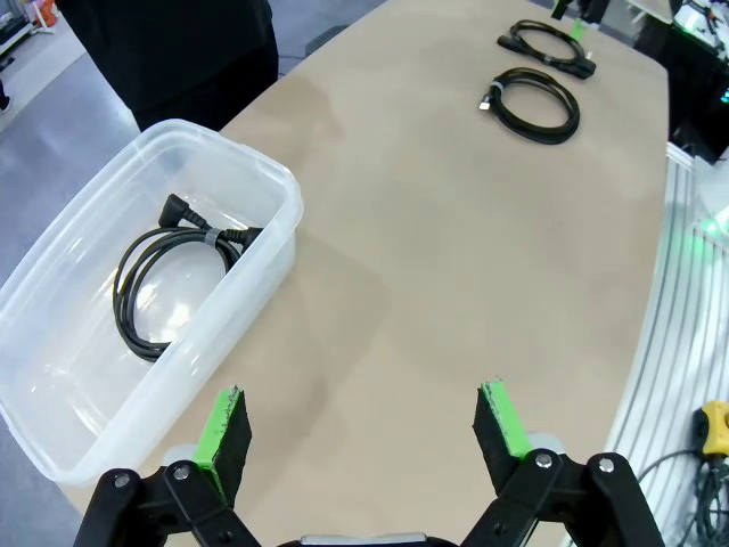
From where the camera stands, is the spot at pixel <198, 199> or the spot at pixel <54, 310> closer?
the spot at pixel <54, 310>
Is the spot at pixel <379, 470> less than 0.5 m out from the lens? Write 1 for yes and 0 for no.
1
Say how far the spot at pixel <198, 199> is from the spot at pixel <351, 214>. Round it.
0.18 m
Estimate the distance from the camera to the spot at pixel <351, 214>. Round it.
0.46 m
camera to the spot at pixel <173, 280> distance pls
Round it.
0.41 m
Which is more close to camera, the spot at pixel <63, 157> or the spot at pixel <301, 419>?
the spot at pixel <301, 419>
